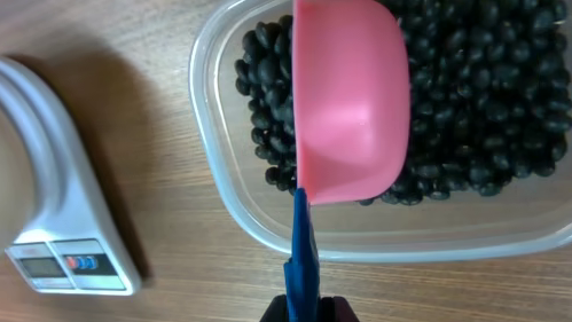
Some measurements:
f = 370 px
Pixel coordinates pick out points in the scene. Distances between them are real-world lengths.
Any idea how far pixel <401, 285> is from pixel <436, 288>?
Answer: 21 mm
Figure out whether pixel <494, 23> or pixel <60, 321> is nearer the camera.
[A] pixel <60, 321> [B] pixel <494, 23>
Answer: [B]
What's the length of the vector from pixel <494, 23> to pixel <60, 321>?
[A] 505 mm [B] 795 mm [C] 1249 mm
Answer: [A]
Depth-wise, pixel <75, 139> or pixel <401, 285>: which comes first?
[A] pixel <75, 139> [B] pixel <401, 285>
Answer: [B]
